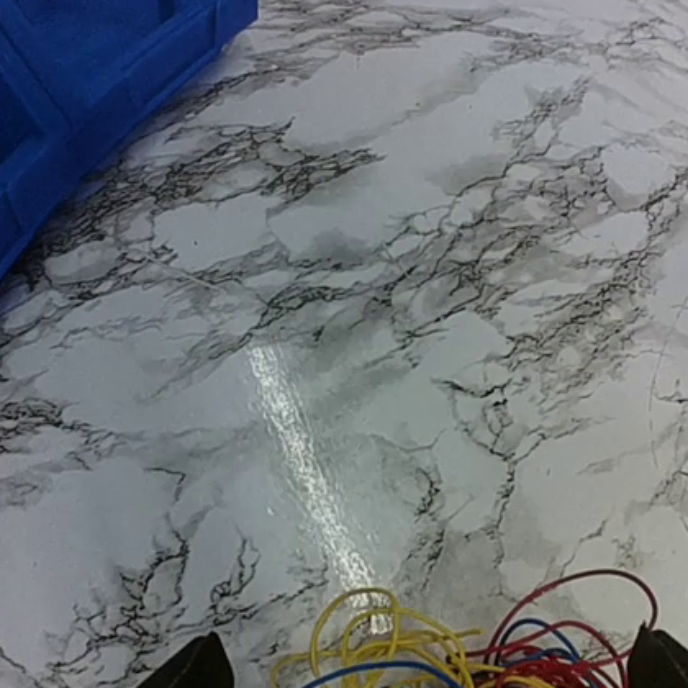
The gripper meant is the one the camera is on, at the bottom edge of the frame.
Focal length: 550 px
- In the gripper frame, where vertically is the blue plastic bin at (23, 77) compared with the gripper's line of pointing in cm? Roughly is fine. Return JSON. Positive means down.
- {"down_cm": -13}
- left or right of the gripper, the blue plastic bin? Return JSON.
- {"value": "left"}
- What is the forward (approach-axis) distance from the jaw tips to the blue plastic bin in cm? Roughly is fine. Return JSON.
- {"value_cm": 13}
